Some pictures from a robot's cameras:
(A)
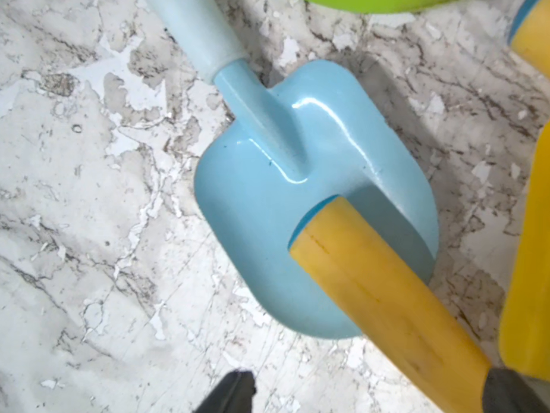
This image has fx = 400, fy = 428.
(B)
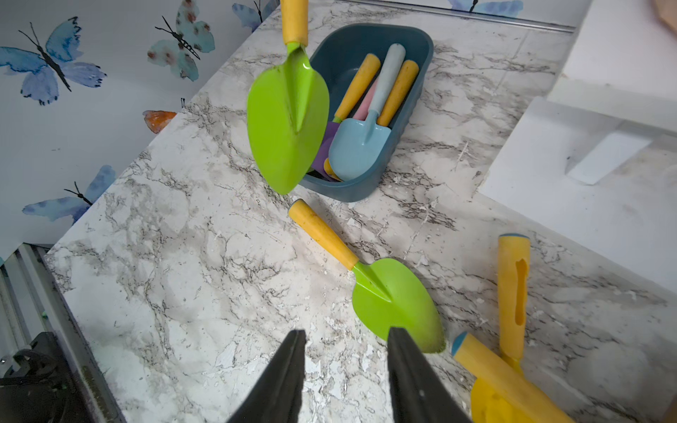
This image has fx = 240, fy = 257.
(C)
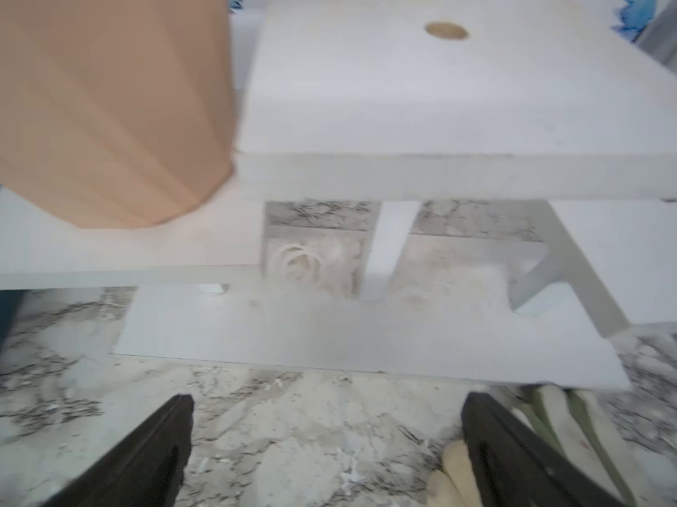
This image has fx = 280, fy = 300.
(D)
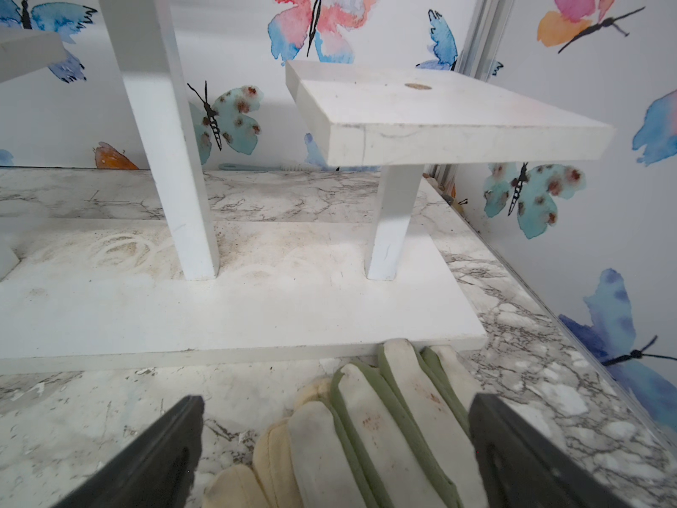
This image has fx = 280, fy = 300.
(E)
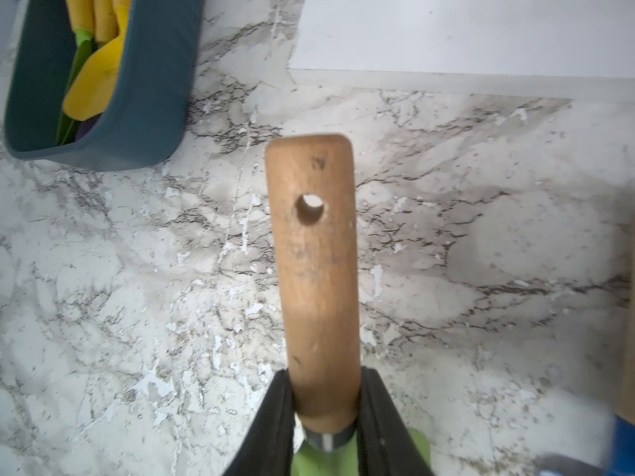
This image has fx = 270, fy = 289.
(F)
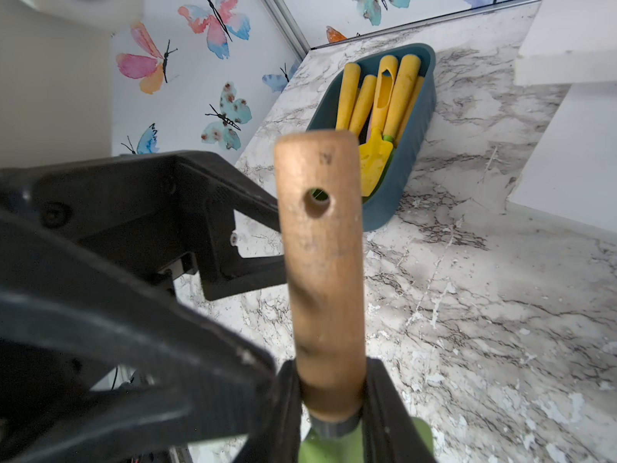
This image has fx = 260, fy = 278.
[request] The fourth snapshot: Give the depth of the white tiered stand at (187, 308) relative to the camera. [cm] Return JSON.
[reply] {"estimate_cm": 21.8}
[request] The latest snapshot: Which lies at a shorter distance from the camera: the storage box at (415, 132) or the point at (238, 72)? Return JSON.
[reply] {"estimate": "storage box at (415, 132)"}
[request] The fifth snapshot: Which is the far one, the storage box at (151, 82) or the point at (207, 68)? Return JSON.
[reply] {"estimate": "point at (207, 68)"}
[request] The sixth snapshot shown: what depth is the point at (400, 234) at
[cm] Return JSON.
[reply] {"estimate_cm": 30.0}
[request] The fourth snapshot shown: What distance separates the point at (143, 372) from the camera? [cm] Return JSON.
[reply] {"estimate_cm": 19.4}
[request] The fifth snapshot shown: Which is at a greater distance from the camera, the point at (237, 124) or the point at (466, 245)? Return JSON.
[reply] {"estimate": "point at (237, 124)"}
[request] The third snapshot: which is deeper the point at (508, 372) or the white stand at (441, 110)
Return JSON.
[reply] {"estimate": "point at (508, 372)"}
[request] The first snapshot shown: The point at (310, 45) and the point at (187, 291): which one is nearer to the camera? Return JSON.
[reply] {"estimate": "point at (310, 45)"}
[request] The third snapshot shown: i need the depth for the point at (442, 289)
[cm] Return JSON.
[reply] {"estimate_cm": 30.8}
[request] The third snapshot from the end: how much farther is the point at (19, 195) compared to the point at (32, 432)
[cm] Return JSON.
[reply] {"estimate_cm": 16.4}
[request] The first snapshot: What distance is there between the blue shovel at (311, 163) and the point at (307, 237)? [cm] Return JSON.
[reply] {"estimate_cm": 3.3}
